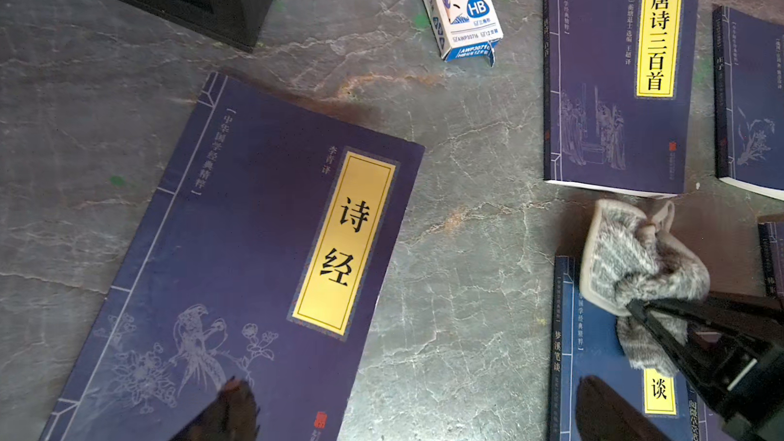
> Seen from the wrist camera, should the robot steer its gripper left or right to retreat from the Shijing book?
Right
> If the gripper's lateral error is its position minus the Shijing book's, with rightward positive in the camera view, is that error negative or positive?
Positive
